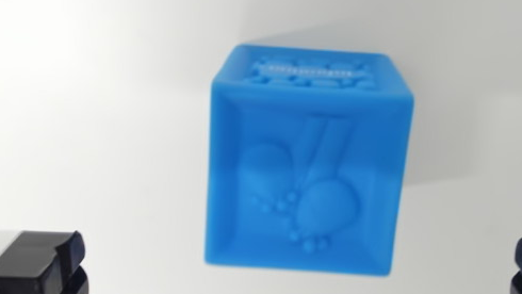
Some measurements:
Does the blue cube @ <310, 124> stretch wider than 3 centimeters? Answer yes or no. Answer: Yes
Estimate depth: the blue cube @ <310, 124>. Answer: I'd say 14.8 centimeters.
